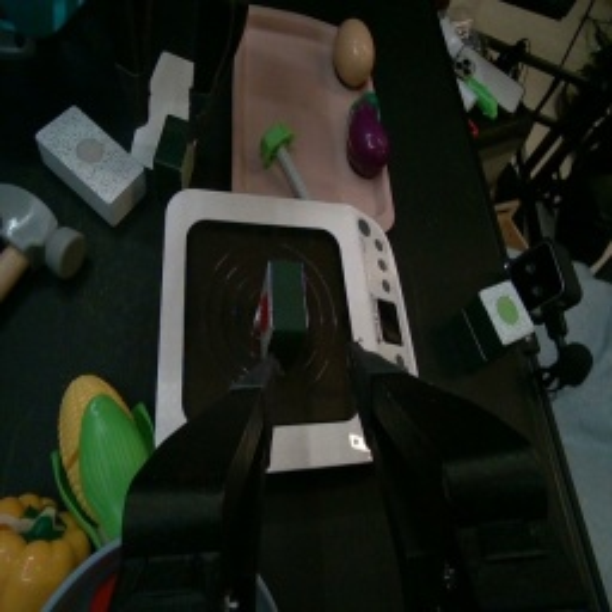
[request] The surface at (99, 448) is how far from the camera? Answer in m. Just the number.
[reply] 0.194
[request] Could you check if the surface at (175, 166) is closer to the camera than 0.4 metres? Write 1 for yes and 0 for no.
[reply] 1
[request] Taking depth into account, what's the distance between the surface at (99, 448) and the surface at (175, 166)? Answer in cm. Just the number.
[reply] 15.4
